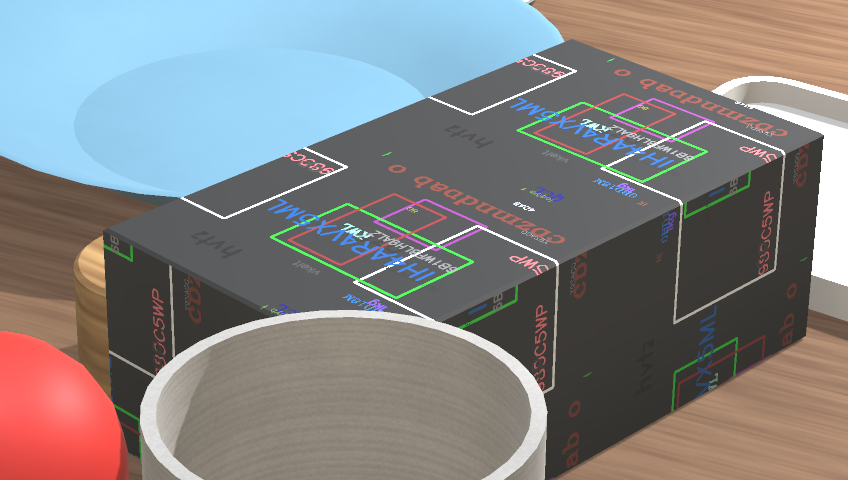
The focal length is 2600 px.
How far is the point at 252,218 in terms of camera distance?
61.2cm

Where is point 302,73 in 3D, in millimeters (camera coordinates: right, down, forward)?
(-39, -53, 827)

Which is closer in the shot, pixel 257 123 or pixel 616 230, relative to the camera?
pixel 616 230

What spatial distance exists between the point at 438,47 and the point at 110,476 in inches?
11.98

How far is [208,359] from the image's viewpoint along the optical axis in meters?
0.52

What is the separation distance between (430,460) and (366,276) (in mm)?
65

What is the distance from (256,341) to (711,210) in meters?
0.15

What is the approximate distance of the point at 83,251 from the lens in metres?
0.66

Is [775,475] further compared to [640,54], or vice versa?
[640,54]

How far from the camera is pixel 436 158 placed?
643mm

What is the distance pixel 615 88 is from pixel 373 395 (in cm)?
17.6

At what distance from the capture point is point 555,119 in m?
0.66

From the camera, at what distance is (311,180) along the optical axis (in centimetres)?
63.1

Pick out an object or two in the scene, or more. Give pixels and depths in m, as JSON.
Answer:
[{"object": "plate", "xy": [228, 79], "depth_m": 0.822}]

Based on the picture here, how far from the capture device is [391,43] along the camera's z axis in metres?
0.84

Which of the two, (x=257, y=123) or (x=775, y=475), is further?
(x=257, y=123)

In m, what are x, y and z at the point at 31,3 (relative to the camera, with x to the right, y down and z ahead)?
(-0.126, -0.076, 0.831)

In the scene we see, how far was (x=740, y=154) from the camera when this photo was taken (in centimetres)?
64.7
